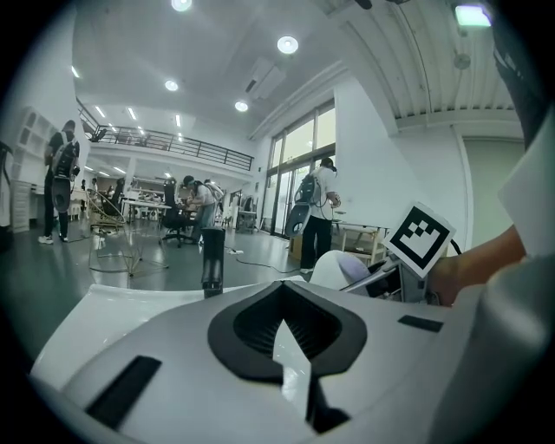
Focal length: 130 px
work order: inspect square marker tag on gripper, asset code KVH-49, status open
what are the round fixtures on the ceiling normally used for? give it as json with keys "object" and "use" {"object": "ceiling lights", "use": "lighting up the room"}
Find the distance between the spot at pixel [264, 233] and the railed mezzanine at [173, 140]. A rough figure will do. 5.3 metres.
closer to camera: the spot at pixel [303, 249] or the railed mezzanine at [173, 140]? The spot at pixel [303, 249].
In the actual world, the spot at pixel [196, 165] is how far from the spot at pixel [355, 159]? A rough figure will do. 5.4 metres.
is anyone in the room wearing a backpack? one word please yes
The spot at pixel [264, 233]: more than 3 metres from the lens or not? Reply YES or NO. YES.
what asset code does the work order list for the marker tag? the asset code listed is KVH-49.
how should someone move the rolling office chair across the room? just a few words push it by the backrest
